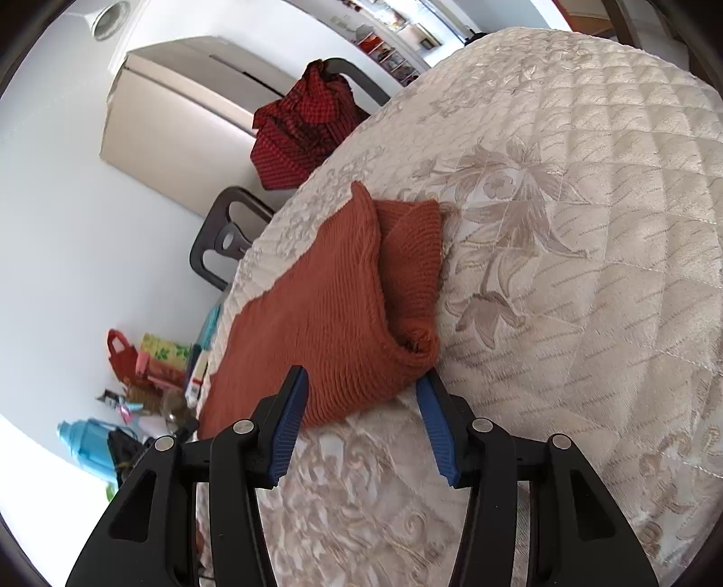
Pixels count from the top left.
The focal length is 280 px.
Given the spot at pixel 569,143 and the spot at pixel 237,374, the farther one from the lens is the spot at pixel 237,374.
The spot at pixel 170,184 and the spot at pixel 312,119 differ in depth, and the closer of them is the spot at pixel 312,119.
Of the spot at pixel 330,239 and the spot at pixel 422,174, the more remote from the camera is the spot at pixel 330,239.
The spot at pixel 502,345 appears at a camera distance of 109 mm.
